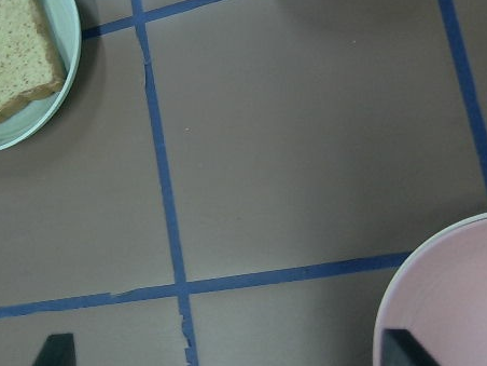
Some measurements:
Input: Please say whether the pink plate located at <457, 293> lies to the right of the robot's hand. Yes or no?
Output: Yes.
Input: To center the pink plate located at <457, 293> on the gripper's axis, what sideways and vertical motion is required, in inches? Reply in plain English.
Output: Move the gripper 6.8 in right and 2.1 in down.
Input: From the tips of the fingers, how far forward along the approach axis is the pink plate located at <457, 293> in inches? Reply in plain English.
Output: Roughly 7.1 in ahead of the tips.
